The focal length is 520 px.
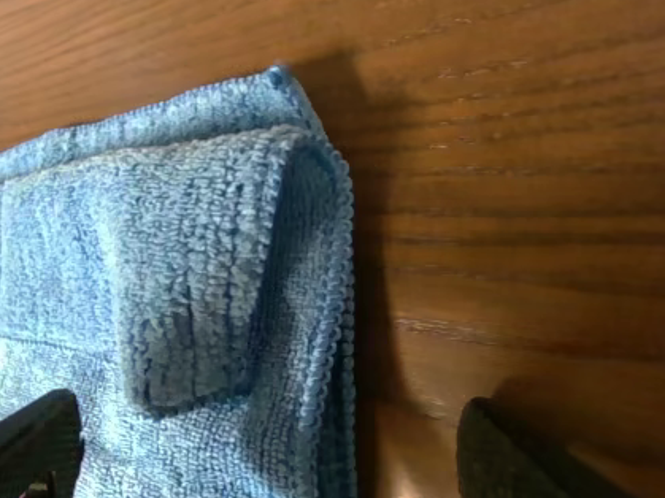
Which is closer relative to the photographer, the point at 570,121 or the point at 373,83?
the point at 570,121

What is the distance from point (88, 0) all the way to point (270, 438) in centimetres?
19.0

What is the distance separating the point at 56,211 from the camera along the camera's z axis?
146 mm

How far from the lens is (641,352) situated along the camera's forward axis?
8.9cm

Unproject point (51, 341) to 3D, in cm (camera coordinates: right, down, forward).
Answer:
(-9.2, 3.0, 15.8)

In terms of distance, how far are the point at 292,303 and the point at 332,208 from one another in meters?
0.021

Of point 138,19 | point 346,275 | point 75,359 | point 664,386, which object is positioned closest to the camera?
point 664,386

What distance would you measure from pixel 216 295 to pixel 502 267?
0.055 m

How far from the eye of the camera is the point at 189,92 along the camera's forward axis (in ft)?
0.485

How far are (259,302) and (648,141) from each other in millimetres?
74

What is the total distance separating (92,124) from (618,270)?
0.166 m

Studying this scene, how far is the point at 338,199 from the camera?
0.352 ft

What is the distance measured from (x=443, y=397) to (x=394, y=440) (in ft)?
0.046

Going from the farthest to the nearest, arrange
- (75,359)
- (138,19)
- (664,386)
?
(138,19), (75,359), (664,386)

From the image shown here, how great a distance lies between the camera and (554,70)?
10.1 cm

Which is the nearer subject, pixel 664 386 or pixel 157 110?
pixel 664 386

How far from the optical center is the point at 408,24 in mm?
118

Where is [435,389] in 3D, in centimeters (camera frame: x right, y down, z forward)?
(2.0, 2.8, 10.4)

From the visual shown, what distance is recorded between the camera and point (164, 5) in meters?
0.168

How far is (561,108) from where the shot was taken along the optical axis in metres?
0.100

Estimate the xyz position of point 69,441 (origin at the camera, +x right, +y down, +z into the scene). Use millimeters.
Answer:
(-46, 34, 85)

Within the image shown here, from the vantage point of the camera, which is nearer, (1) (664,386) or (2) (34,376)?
(1) (664,386)

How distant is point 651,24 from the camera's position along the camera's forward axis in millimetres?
94
